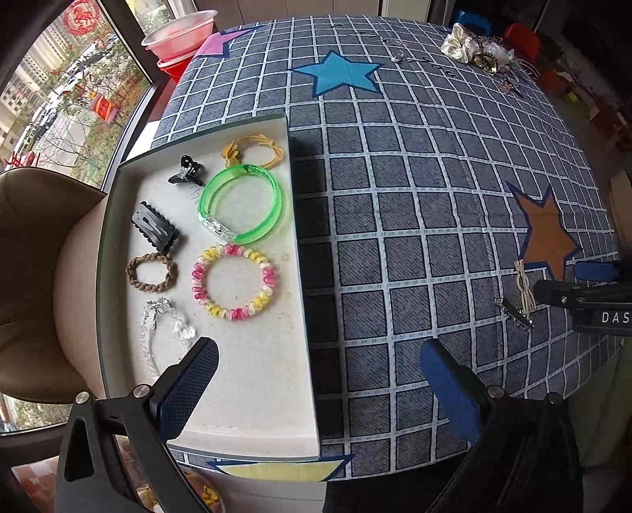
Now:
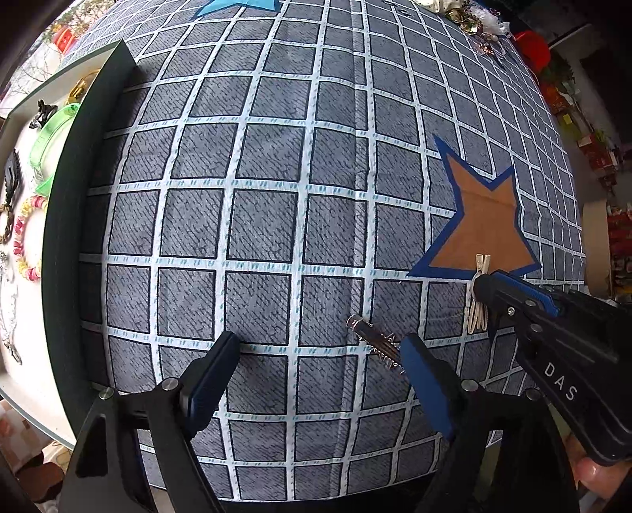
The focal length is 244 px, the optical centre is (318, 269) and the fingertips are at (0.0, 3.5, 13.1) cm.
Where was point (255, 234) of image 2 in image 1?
[443, 260]
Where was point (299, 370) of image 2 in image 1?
[476, 336]
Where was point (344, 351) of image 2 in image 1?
[496, 319]
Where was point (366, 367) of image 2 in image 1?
[507, 328]
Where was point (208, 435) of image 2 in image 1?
[422, 402]
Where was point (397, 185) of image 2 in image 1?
[498, 219]
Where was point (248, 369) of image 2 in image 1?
[451, 342]
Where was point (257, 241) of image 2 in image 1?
[445, 264]
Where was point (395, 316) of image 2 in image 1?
[513, 295]
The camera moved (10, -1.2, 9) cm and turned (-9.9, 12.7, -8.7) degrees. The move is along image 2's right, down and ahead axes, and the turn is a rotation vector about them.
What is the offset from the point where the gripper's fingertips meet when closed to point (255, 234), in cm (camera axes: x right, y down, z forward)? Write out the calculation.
Match in image 1: (443, 260)
Lens distortion: too large to triangulate
Estimated depth ≈ 12.2 cm
Right of the camera ≈ -3.3 cm
Down from the camera ≈ -1.8 cm
From the fingertips = (right, down, depth) − fingertips = (-3.3, -1.8, 12.2) − (0.0, 3.5, 13.1) = (-3.3, -5.3, -0.9) cm
Between the fingers? no
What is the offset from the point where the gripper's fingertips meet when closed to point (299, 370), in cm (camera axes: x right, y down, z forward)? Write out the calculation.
Match in image 1: (476, 336)
Lens distortion: too large to triangulate
Estimated depth ≈ 12.5 cm
Right of the camera ≈ -1.0 cm
Down from the camera ≈ 5.5 cm
From the fingertips = (right, down, depth) − fingertips = (-1.0, 5.5, 12.5) − (0.0, 3.5, 13.1) = (-1.0, 2.0, -0.6) cm
Between the fingers? no
